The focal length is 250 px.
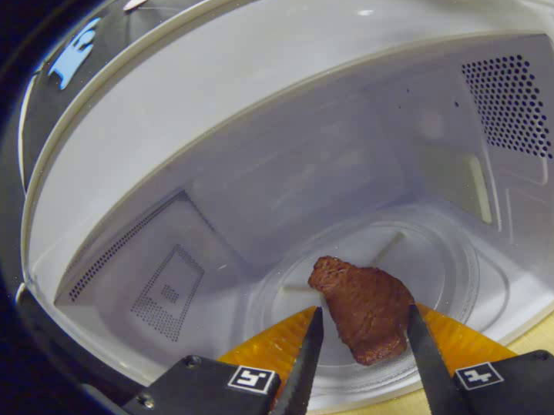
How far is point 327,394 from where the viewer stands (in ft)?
0.427

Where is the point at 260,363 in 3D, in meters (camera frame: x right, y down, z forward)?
(-0.013, 0.072, 0.085)

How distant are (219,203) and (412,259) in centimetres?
25.8

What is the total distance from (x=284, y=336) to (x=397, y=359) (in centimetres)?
9.1

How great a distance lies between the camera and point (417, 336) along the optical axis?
98 mm

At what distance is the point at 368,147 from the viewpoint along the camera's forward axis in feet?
1.038

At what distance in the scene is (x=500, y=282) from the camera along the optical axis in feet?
0.393

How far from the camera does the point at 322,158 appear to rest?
32.5 centimetres

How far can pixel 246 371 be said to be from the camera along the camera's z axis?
7.1 centimetres

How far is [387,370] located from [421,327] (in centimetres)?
6.3

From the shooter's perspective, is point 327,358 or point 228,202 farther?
point 228,202

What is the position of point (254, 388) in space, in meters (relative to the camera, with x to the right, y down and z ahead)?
(-0.013, 0.065, 0.060)

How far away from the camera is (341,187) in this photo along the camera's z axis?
13.27 inches

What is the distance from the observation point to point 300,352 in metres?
0.092

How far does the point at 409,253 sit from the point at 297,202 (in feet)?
0.576

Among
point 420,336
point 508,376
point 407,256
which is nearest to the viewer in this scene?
point 508,376

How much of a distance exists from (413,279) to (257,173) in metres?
0.240

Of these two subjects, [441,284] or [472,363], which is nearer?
[472,363]

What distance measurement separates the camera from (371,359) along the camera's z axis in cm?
12.5

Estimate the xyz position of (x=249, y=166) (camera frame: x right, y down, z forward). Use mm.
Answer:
(-39, -61, 328)

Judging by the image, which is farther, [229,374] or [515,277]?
[515,277]

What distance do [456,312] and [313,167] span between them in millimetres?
262

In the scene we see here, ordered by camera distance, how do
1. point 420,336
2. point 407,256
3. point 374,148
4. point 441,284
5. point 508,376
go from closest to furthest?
point 508,376
point 420,336
point 441,284
point 407,256
point 374,148
